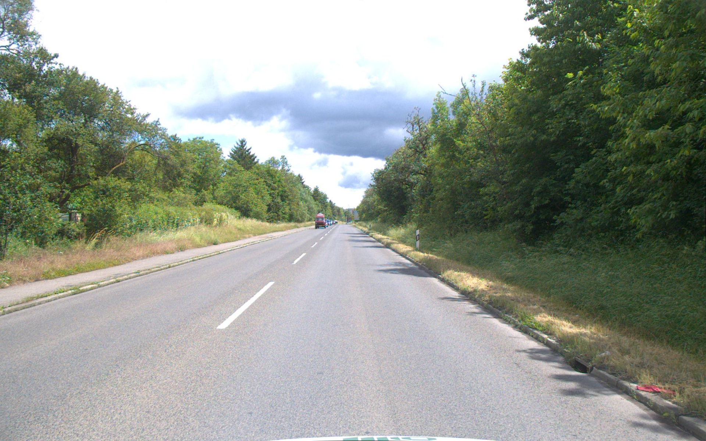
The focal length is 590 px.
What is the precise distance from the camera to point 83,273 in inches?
694

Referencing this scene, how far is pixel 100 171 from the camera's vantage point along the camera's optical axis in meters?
28.1

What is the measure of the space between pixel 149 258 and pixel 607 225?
1758cm

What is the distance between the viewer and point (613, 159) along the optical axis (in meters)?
14.7

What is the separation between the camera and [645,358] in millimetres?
5981

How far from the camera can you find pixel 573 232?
17554mm

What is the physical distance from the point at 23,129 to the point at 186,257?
786 centimetres

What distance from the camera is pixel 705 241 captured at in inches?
391

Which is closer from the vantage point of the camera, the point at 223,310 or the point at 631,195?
the point at 223,310

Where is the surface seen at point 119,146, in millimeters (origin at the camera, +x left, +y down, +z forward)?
(11858, -3321, 29442)

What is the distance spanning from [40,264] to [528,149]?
14.7 metres

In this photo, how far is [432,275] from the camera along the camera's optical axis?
55.7 feet

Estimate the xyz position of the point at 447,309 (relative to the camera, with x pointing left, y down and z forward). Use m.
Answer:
(-1.54, 1.54, 10.29)

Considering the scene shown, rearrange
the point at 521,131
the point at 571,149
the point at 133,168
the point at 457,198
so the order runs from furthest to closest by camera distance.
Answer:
the point at 457,198 → the point at 133,168 → the point at 571,149 → the point at 521,131

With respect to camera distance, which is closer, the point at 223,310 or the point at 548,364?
the point at 548,364

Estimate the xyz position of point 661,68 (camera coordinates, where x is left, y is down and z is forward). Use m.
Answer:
(-5.37, -2.52, 10.54)

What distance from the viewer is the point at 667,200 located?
41.0ft

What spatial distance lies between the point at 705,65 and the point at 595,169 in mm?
5811

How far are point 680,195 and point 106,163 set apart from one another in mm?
26494

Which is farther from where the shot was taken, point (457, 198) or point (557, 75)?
point (457, 198)

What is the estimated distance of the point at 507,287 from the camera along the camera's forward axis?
12346 mm

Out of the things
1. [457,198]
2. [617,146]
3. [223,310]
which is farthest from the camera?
[457,198]

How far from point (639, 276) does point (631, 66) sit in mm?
5627
